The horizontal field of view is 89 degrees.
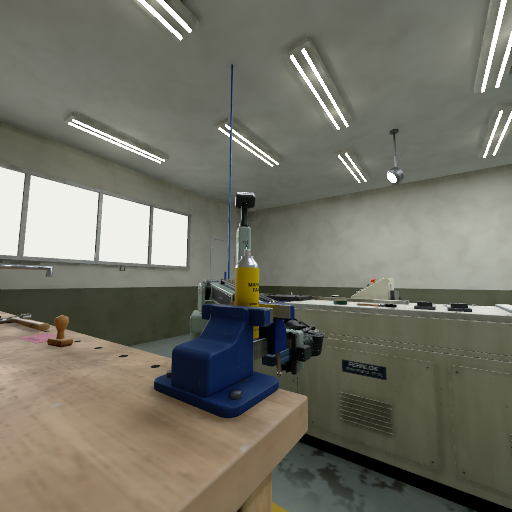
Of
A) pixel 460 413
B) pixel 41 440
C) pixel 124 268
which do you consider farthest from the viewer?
pixel 124 268

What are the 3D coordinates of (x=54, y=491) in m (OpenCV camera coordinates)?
(-0.162, 0.189, 0.208)

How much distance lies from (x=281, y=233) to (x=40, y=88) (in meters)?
4.794

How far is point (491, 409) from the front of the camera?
46.00 inches

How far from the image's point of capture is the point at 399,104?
2.713 metres

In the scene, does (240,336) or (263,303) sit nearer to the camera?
(240,336)

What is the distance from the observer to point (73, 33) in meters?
1.955

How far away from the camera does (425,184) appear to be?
468.1cm

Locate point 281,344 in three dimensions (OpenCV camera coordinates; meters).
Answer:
(0.050, 0.174, 0.510)

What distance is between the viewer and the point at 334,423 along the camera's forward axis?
1.552 metres

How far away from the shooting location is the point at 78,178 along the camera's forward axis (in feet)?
12.091

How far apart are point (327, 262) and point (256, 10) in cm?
450.6

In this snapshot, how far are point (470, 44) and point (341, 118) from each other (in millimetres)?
1105

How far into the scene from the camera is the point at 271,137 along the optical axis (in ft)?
10.996

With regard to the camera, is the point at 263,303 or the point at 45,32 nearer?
the point at 263,303

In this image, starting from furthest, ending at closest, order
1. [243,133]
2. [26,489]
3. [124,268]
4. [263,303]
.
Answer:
[124,268]
[243,133]
[263,303]
[26,489]

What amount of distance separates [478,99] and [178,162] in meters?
3.769

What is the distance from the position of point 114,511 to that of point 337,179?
504.8 cm

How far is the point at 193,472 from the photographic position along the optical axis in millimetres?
230

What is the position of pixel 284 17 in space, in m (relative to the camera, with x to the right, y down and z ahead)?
(0.201, -1.681, 1.826)

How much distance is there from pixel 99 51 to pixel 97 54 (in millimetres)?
44

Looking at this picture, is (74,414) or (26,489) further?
(74,414)

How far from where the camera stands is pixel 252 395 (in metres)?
0.353
